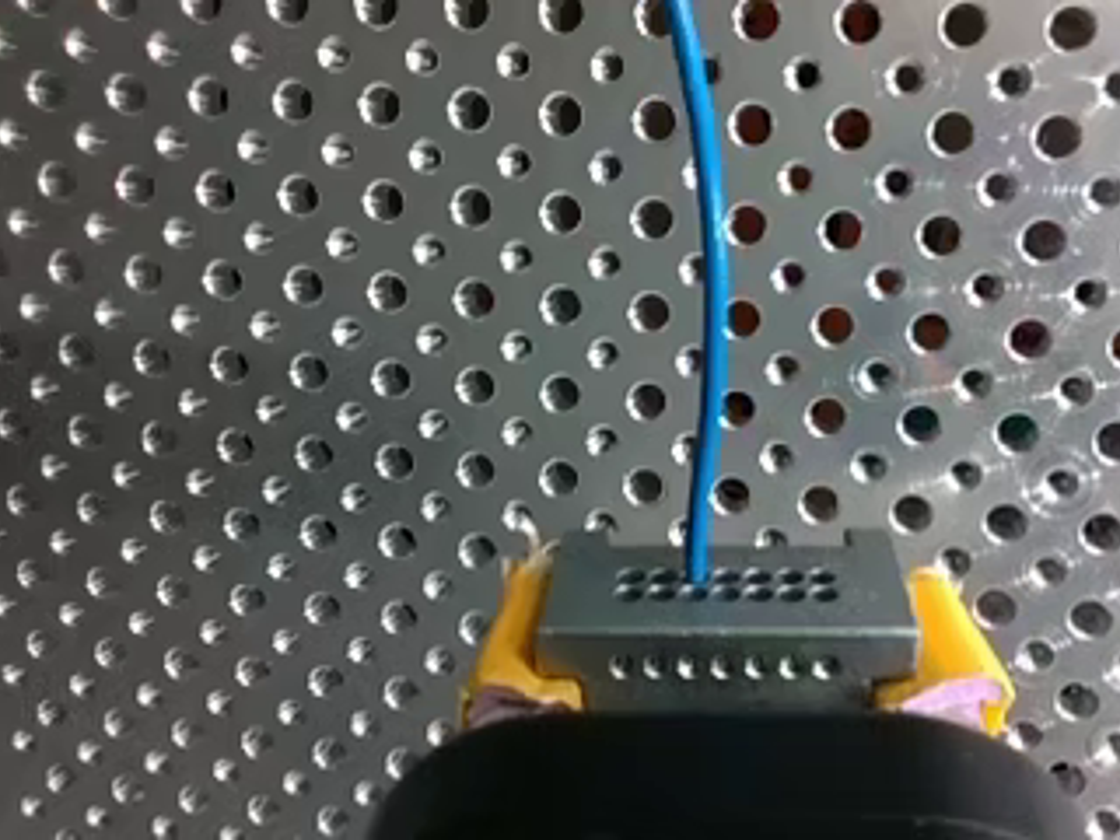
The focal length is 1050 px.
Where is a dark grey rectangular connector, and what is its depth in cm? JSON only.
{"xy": [782, 638], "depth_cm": 12.1}
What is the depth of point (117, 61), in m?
0.234
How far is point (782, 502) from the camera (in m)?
0.236
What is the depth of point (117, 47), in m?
0.233
